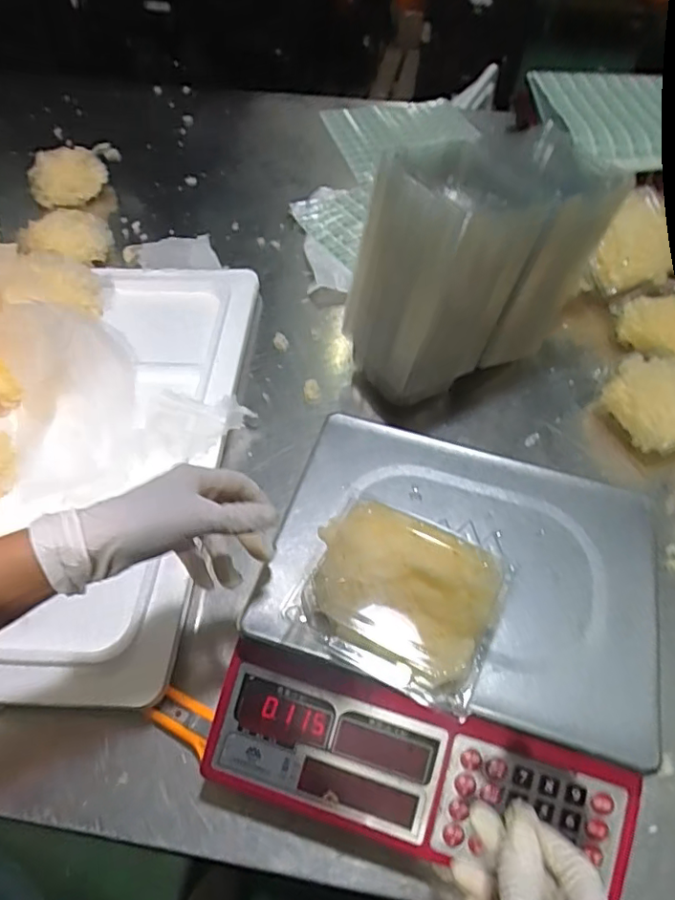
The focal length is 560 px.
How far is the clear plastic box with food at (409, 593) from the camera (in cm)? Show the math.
Edge pixels: (314, 564), (490, 645)
Actual size ≈ 13.5 cm
Size in pixels = √((490 − 314)² + (645 − 564)²) = 194 px
Depth = focal length × actual size ÷ size in pixels = 560 × 13.5 ÷ 194 = 39.0 cm
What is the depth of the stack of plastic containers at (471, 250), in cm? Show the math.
Edge pixels: (372, 187), (632, 187)
Actual size ≈ 29.8 cm
Size in pixels = 632 − 372 = 260 px
Depth = focal length × actual size ÷ size in pixels = 560 × 29.8 ÷ 260 = 64.2 cm
